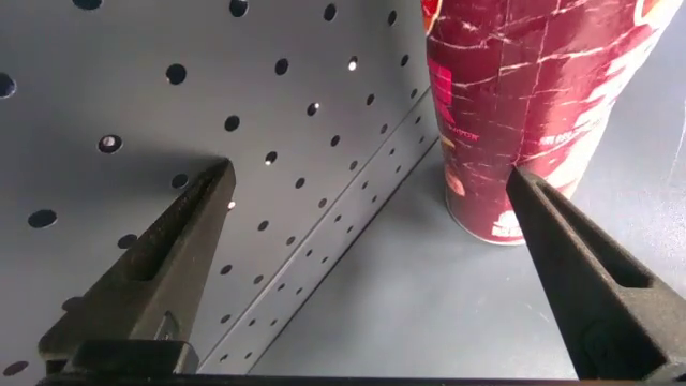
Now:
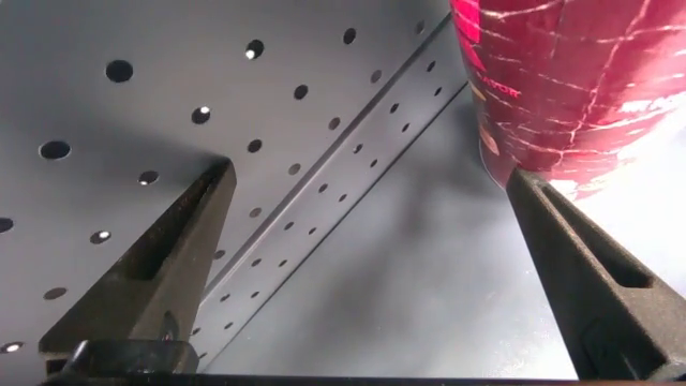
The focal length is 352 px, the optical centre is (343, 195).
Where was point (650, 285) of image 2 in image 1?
on the gripper
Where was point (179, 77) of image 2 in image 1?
[239, 159]
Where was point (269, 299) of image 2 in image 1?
[272, 345]
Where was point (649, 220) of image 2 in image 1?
hidden
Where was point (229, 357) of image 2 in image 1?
out of view
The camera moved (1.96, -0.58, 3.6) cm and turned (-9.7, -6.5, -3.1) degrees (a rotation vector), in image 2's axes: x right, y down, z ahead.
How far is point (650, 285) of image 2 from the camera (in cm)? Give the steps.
Same point in image 1: it moves with the camera, so can't triangulate
Depth by eye ≈ 7.8 cm
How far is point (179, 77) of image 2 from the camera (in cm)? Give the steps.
Same point in image 1: (239, 159)
Lens distortion: small
With the camera's turn undone = (239, 159) rotated by (9.7, 6.5, 3.1) degrees = (282, 94)
Parallax in x = 282 - 179 = 103 px
Pixels from centre = 282 - 343 = -61 px
Depth = (focal length × move right - pixels from centre × move ahead) / parallax = (352 × 1.96 - (-61) × 3.6) / 103 = (689.92 - (-219.6)) / 103 = 909.52 / 103 = 8.8 cm
